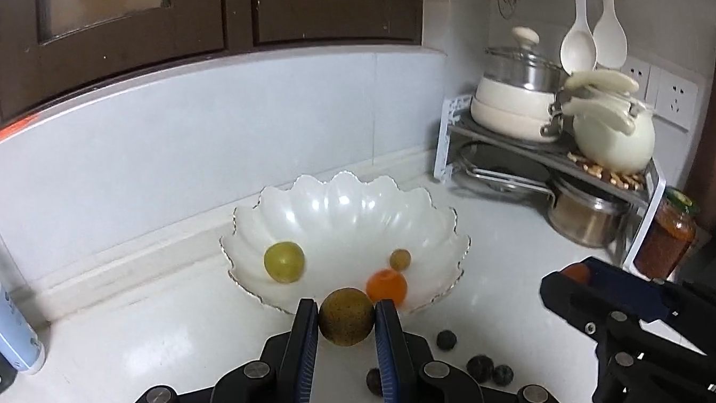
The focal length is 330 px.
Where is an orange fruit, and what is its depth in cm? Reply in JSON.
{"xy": [387, 285], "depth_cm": 34.0}
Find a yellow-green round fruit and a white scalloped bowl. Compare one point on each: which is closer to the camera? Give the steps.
Yellow-green round fruit: at (284, 261), depth ≈ 36.6 cm
White scalloped bowl: at (350, 203), depth ≈ 48.7 cm
Compare the depths: 36.6 < 48.7
Closer: yellow-green round fruit
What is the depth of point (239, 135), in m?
0.404
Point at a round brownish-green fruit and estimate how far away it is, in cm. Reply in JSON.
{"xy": [346, 317], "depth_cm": 11.7}
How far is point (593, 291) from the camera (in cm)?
10.8
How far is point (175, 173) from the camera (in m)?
0.371
